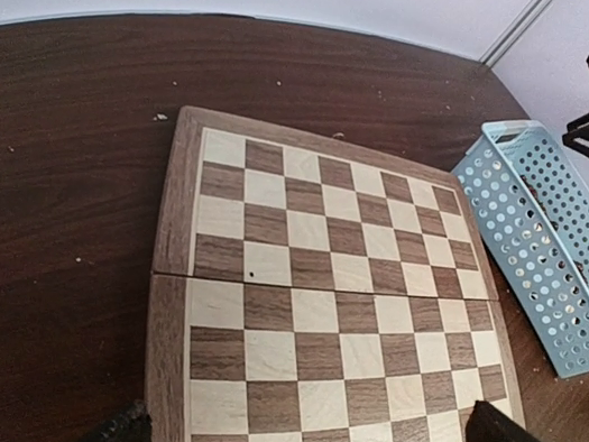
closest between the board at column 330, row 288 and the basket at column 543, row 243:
board
